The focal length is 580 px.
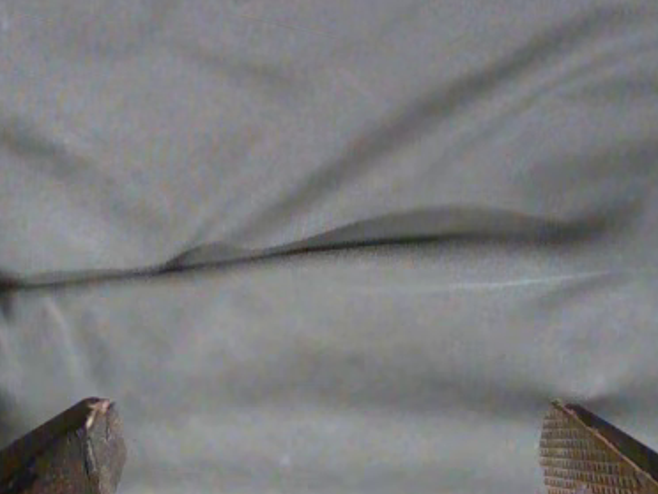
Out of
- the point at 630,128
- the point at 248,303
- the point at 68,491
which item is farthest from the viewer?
the point at 248,303

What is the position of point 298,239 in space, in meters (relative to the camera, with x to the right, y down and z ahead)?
(-0.014, -0.003, 0.259)

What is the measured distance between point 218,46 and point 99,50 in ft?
0.175

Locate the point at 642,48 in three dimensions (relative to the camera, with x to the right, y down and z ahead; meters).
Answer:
(0.128, -0.081, 0.227)

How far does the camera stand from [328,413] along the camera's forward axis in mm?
277

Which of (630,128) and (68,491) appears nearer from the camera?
(68,491)

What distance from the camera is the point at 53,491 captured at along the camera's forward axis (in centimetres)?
7.7

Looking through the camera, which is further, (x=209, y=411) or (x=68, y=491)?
(x=209, y=411)

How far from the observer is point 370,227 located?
0.255 m

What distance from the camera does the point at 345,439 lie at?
0.918ft

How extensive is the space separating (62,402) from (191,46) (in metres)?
0.185

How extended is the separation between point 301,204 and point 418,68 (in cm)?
7.7

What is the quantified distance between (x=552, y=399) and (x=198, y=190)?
0.615 ft

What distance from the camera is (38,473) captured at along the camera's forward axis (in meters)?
0.072

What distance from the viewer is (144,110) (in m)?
0.251

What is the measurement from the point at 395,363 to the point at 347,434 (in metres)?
0.043

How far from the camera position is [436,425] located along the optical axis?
274 mm

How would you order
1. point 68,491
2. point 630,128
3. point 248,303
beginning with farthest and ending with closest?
point 248,303, point 630,128, point 68,491

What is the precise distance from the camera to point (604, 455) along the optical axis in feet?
0.253

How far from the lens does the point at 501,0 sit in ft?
0.748

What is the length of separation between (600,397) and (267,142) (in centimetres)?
18.9

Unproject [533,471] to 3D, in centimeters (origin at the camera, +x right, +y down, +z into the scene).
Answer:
(9.7, 10.6, 27.5)
